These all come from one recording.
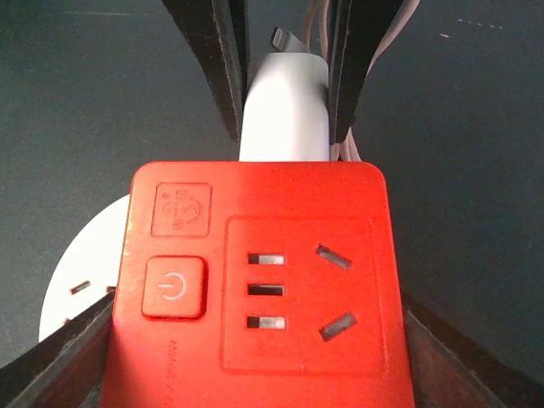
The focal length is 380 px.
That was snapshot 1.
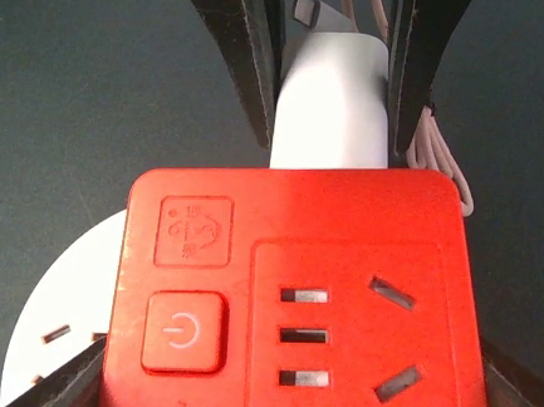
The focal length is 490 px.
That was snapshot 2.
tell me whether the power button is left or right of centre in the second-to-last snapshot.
left
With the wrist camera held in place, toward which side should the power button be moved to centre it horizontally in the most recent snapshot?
right
